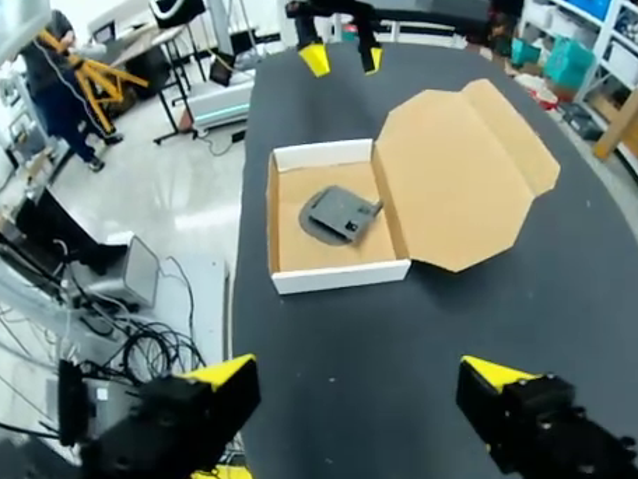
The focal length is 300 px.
The distance separating the tray near column 335, row 278 and the spot at column 228, row 255 is roughly 1.062 m.
The camera's distance to the spot at column 218, row 220 comes out to 1.397 m.
From the lens, the tray near column 335, row 278 is about 0.303 m away.
The distance from the camera to the spot at column 441, row 271 is 0.327 m.
Between the spot at column 225, row 226 and the spot at column 126, row 384, the one more in the foreground is the spot at column 126, row 384.
The depth of the spot at column 444, row 101 is 0.336 m.
When the spot at column 592, row 164 and the spot at column 228, row 255 are compared by distance to the camera, the closer is the spot at column 228, row 255.
